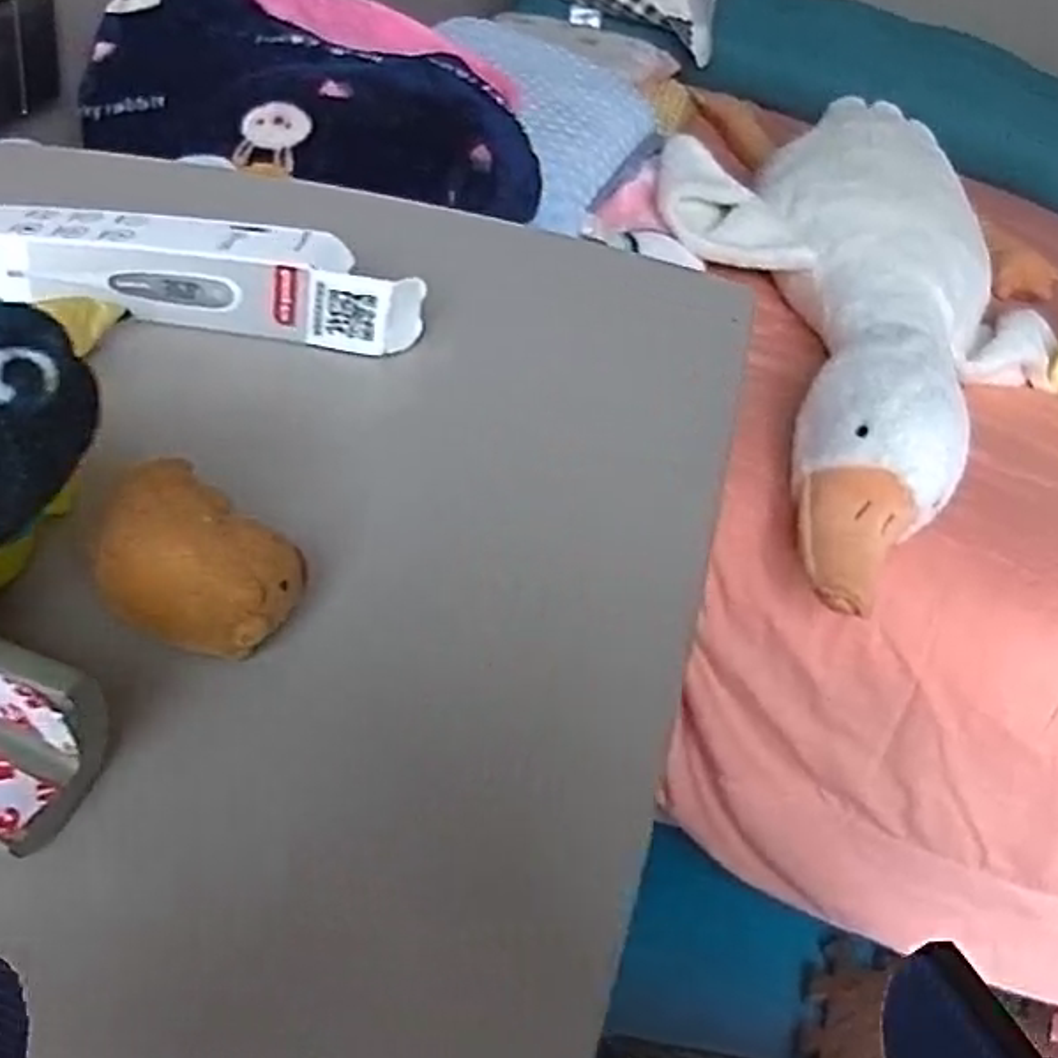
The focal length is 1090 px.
What's the minimum gripper opening that fits around the brown plush at (186,569) in millimeters? Number only.
31

Which is at less depth: the white box or the brown plush at (186,569)?
brown plush

